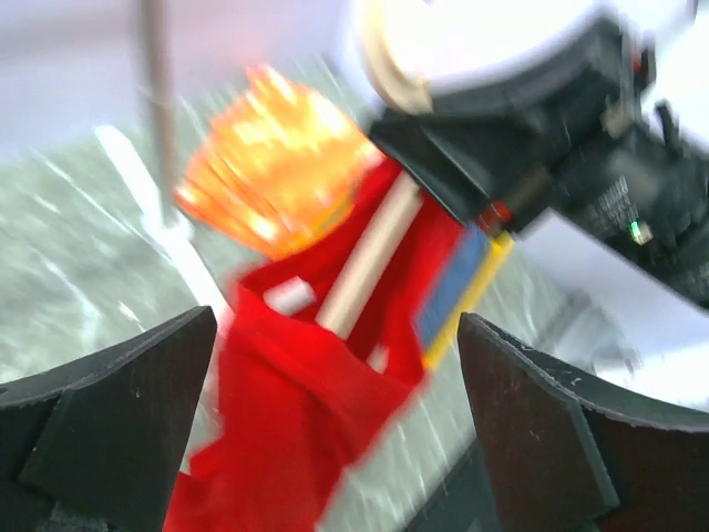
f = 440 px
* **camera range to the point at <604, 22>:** 18.7 cm
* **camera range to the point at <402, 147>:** 23.6 cm
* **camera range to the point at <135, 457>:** 9.7 cm
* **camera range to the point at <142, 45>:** 35.6 cm
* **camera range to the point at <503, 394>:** 10.5 cm
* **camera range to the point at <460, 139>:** 21.8 cm
